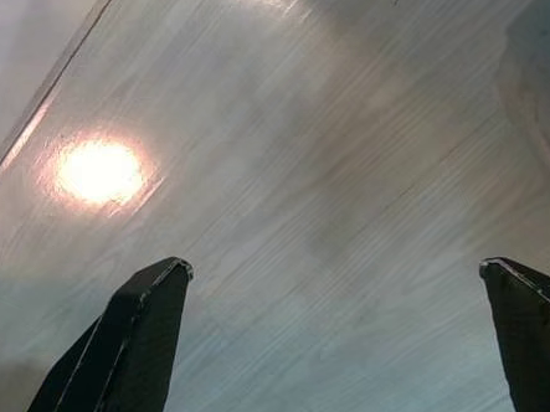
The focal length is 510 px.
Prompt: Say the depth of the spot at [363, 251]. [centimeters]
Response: 37.9

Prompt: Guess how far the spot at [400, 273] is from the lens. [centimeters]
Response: 36.6

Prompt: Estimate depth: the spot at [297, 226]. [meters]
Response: 0.402

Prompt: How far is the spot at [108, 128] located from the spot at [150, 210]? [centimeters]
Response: 9.1

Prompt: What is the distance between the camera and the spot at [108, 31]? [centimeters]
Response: 48.1

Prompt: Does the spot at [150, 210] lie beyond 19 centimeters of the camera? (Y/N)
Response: Y

